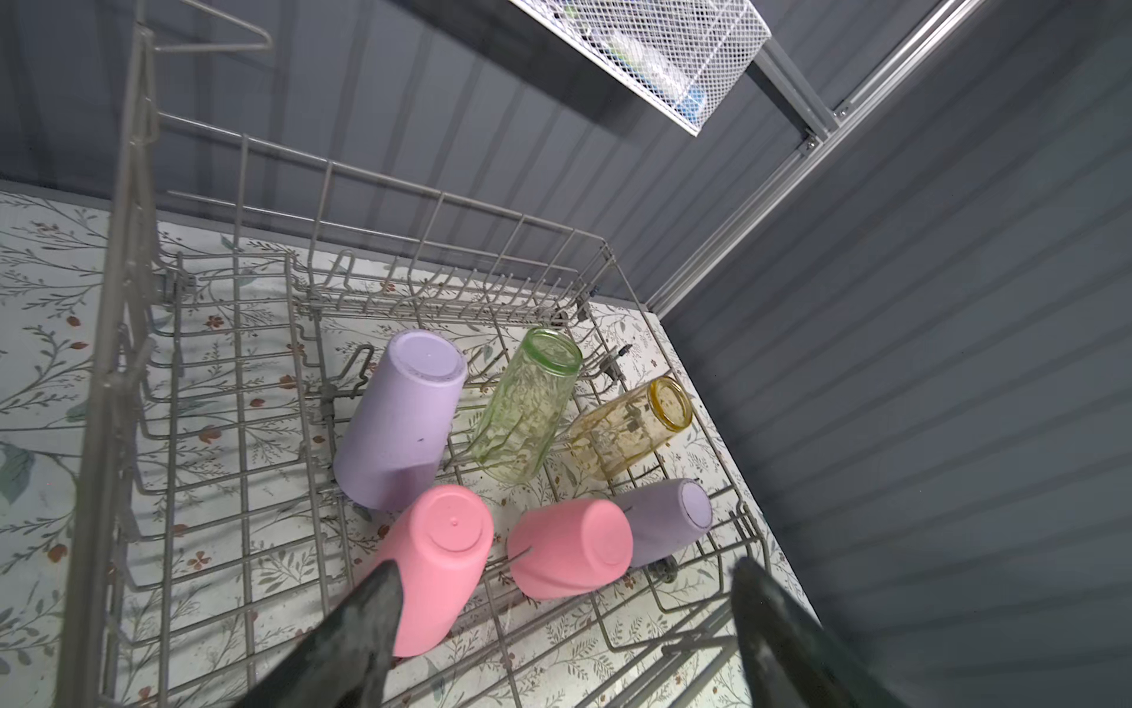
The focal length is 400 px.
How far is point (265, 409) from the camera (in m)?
0.37
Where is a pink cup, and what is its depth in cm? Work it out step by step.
Pixel: (441, 571)
Opposite edges: (383, 540), (470, 597)
Span in pixels = √((470 - 383)² + (597 - 540)²) = 104 px
Actual span ≈ 6.9 cm
Distance from the camera = focal length × actual span / span in pixels = 400 × 6.9 / 104 = 26.5 cm
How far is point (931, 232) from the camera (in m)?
0.60
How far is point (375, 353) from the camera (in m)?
0.47
